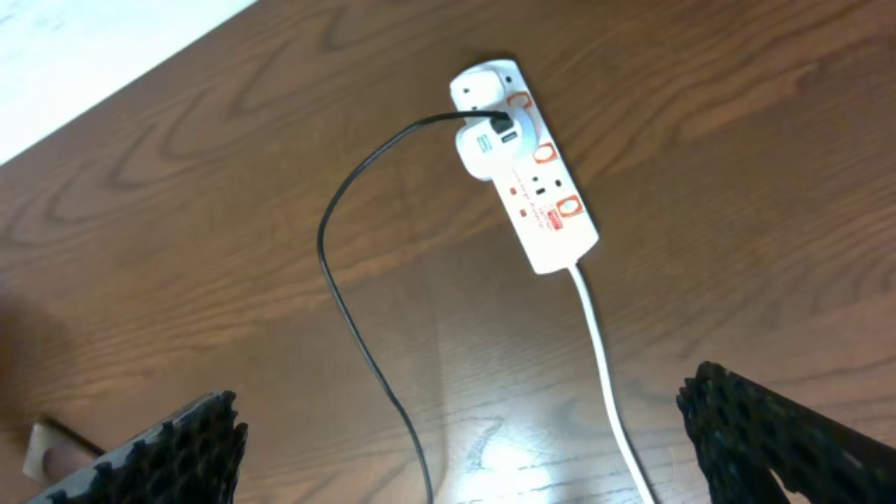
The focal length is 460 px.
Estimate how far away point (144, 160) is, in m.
0.558
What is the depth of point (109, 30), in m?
0.486
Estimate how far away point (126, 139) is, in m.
0.566
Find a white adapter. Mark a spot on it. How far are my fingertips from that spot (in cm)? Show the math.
Where the fingertips would meet: pixel (442, 416), depth ≈ 9.5 cm
White adapter: pixel (508, 151), depth ≈ 38.8 cm
Ahead = object depth - fingertip depth = 38.8 - 9.5 = 29.3 cm
Right of the fingertips ≈ 5.6 cm
Down from the fingertips ≈ -11.8 cm
Distance = sqrt(ahead^2 + right^2 + down^2) = sqrt(29.3^2 + 5.6^2 + (-11.8)^2) = 32.1 cm
